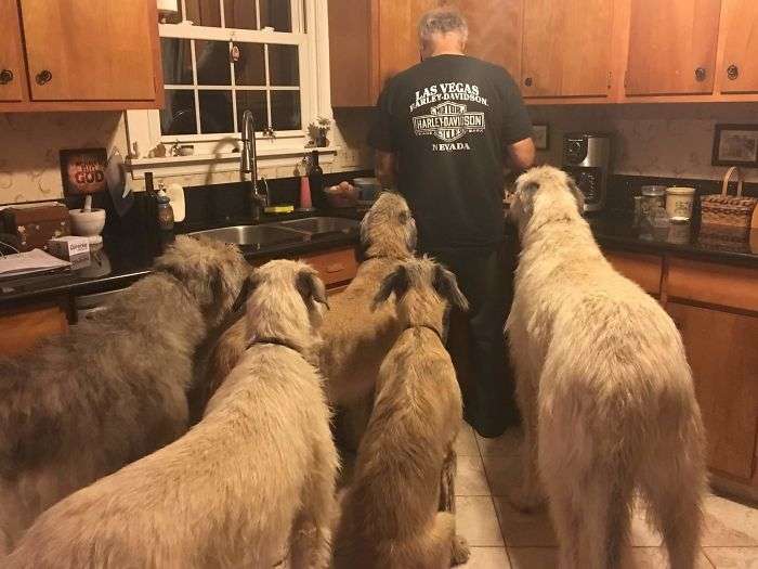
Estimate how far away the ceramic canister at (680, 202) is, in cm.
316.6
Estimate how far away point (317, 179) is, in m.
3.820
